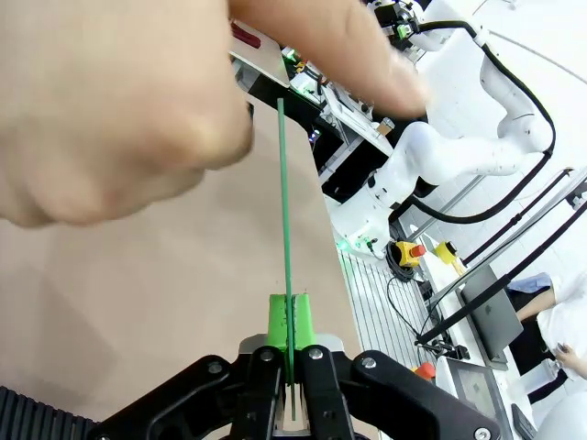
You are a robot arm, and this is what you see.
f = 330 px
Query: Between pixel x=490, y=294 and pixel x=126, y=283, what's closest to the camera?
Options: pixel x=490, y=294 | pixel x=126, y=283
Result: pixel x=126, y=283
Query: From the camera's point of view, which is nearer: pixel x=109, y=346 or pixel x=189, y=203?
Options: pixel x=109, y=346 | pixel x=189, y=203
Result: pixel x=109, y=346
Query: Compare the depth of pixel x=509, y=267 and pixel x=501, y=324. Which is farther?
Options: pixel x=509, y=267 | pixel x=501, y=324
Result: pixel x=509, y=267
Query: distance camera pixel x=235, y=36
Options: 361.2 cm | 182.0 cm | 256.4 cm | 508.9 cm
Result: 182.0 cm
